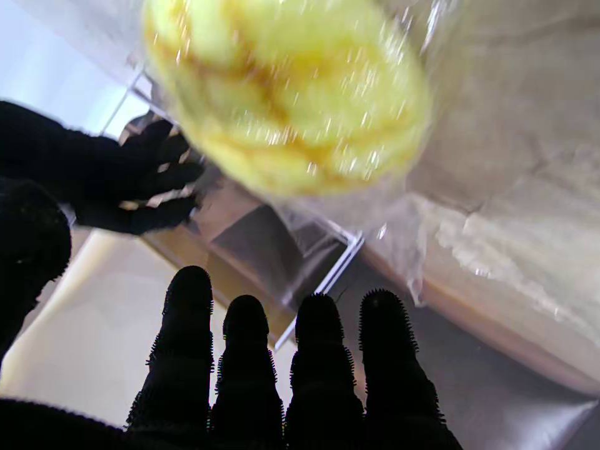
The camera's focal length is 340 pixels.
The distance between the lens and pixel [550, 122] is 105 mm.
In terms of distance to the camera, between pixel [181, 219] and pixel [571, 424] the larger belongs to pixel [571, 424].
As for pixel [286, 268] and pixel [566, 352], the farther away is pixel [286, 268].
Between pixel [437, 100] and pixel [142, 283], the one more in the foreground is pixel [437, 100].
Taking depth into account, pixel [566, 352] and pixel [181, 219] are 418 mm apart.
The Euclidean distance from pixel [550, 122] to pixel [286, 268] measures 572 mm.
